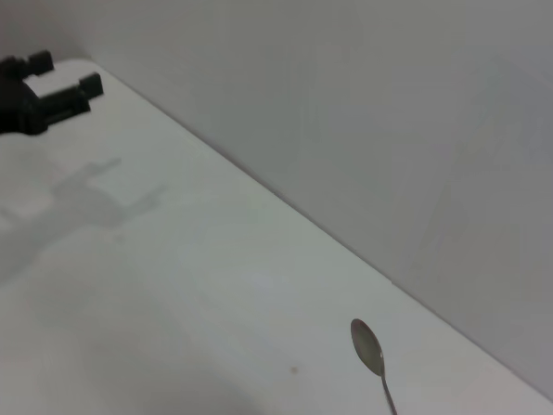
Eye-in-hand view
Input: Compare the depth of pixel (x=163, y=388) and pixel (x=520, y=74); which is closer to the camera?
A: pixel (x=520, y=74)
B: pixel (x=163, y=388)
Output: A
Input: Relative to the camera, is pixel (x=530, y=210) farther off than pixel (x=228, y=18)?
A: Yes
B: No
Output: B
Input: Measure how much further back pixel (x=6, y=197) is relative to pixel (x=241, y=347).
A: 68 mm
B: 47 mm
C: 98 mm
D: 140 mm
Output: C
Input: Camera-to-pixel (x=124, y=164) range?
A: 425 mm
B: 635 mm
Output: B
